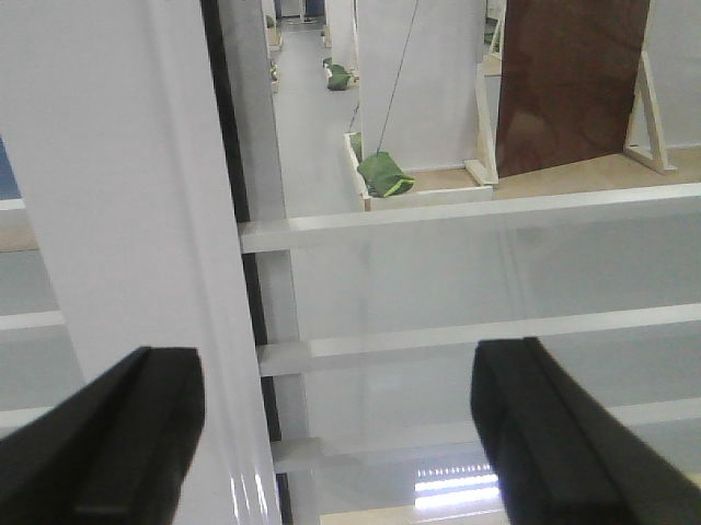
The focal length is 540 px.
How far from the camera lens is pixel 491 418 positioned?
0.102m

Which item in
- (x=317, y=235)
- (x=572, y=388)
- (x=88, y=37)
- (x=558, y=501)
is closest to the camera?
(x=558, y=501)

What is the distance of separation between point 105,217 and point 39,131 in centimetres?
4.1

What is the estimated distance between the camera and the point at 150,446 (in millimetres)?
87

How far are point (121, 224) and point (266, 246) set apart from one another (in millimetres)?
69

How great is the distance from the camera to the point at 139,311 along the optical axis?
0.249 m

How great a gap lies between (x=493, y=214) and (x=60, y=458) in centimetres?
22.3

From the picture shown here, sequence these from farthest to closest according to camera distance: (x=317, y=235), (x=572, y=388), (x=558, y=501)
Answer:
(x=317, y=235) > (x=572, y=388) > (x=558, y=501)

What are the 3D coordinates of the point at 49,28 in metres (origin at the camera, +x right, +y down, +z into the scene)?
(-0.106, -0.077, 0.199)

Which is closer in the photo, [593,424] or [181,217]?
[593,424]

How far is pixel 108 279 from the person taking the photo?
245mm

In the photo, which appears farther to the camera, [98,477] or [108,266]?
[108,266]

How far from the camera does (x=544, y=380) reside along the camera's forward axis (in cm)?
9.9

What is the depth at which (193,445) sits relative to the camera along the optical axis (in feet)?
0.367

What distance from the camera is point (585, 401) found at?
94 mm

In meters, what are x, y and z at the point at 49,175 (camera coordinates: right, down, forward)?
(-0.119, -0.026, 0.223)

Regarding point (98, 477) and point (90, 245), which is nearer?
point (98, 477)

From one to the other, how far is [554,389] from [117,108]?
188 mm

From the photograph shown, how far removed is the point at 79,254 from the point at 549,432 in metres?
0.215

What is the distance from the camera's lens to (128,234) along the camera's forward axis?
23.6 cm

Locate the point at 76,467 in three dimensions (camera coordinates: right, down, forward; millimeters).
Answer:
(-39, 33, 79)

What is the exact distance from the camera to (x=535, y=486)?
80 millimetres
